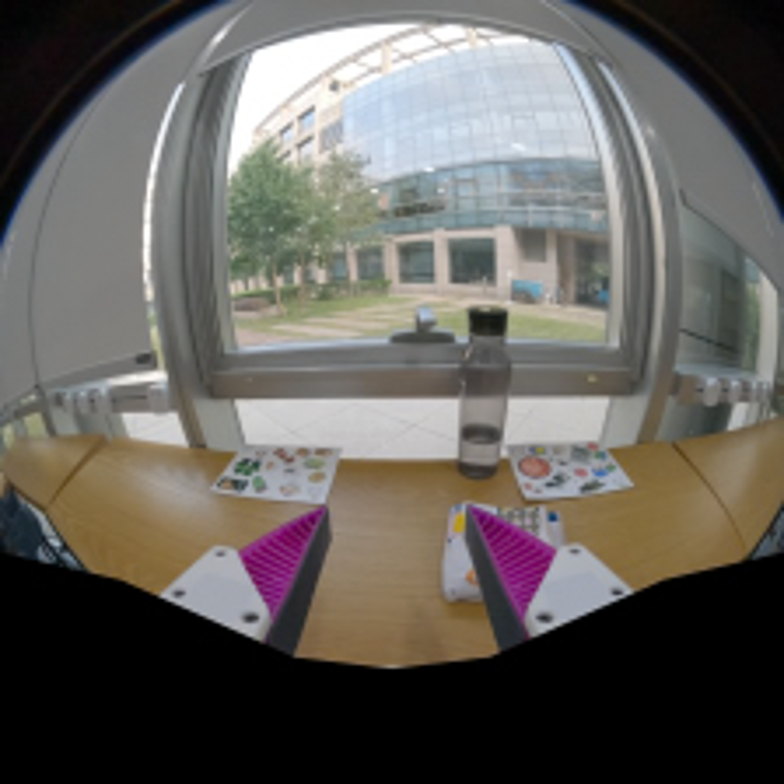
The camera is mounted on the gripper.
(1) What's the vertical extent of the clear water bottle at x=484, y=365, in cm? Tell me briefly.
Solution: Its top is 24.3 cm up.
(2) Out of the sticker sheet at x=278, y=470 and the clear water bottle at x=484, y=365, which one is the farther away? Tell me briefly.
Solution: The sticker sheet is the more distant one.
